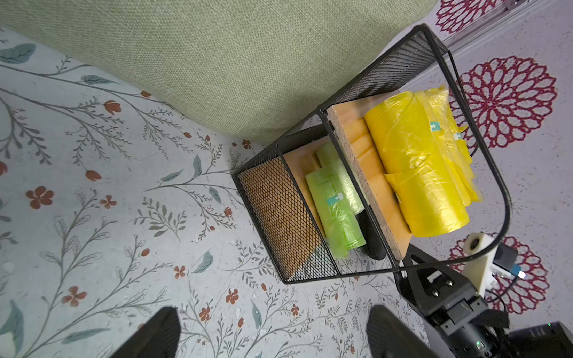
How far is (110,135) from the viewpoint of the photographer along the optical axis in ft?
0.742

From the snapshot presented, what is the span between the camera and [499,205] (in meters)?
0.560

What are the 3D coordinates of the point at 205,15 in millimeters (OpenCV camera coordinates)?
(-59, -110, 169)

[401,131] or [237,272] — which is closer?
[401,131]

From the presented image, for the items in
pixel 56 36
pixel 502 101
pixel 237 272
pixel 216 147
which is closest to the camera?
pixel 56 36

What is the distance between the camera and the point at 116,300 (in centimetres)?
19.0

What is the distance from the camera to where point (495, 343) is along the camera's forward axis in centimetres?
29.1

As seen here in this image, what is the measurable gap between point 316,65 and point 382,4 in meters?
0.069

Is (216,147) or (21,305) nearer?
(21,305)

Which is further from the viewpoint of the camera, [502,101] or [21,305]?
[502,101]

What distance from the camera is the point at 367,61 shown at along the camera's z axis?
26.1 centimetres

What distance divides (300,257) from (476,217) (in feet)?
1.771

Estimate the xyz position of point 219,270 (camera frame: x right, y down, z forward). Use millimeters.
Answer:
(-77, 98, 261)

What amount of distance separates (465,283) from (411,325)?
13.02 inches

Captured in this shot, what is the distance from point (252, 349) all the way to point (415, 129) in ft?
0.910

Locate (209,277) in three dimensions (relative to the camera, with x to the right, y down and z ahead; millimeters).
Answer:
(-85, 101, 250)

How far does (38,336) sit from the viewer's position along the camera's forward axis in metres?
0.154

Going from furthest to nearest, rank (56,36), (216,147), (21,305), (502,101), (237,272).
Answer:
1. (502,101)
2. (216,147)
3. (237,272)
4. (56,36)
5. (21,305)

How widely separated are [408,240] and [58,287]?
0.987 ft

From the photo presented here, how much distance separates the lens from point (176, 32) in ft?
0.574

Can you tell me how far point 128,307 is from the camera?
0.194 meters

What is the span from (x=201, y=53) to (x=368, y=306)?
1.521 feet

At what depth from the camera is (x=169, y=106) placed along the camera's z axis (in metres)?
0.283
